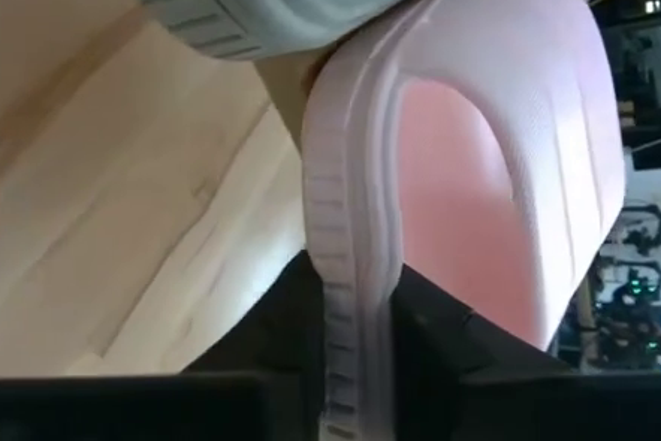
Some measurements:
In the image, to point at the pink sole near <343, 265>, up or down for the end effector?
Up

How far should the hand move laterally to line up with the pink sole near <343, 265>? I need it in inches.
0.2 in left

